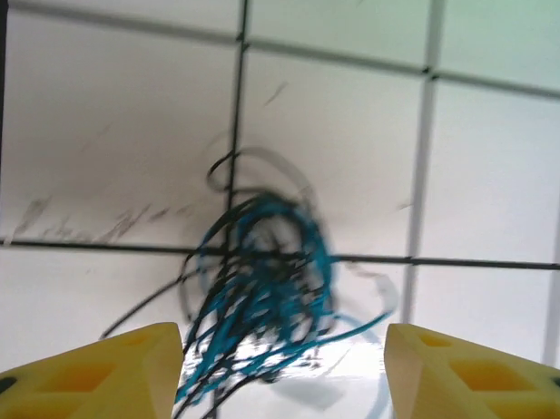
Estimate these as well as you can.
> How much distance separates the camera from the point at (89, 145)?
Estimated at 157 mm.
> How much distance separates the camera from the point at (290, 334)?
Estimated at 175 mm.
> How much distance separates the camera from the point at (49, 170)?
Estimated at 155 mm.
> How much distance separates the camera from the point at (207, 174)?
Estimated at 169 mm.
